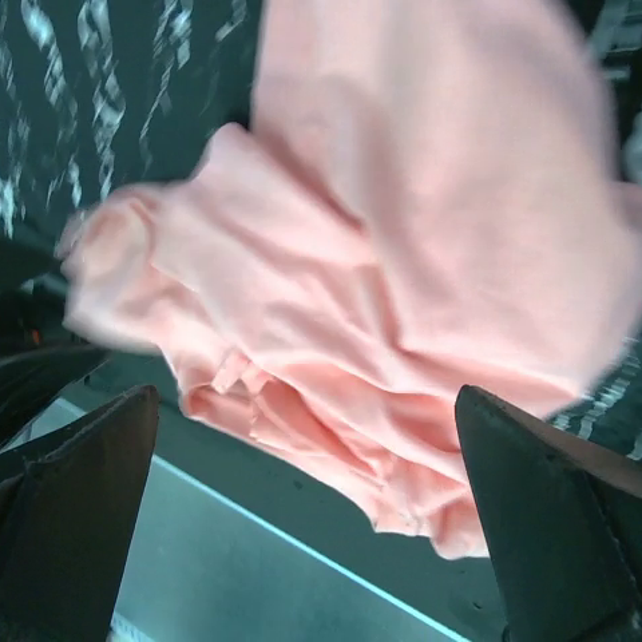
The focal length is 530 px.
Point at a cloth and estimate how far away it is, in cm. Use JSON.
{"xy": [417, 230], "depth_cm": 24.5}
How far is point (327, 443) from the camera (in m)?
0.347
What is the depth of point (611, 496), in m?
0.073
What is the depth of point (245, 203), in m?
0.298
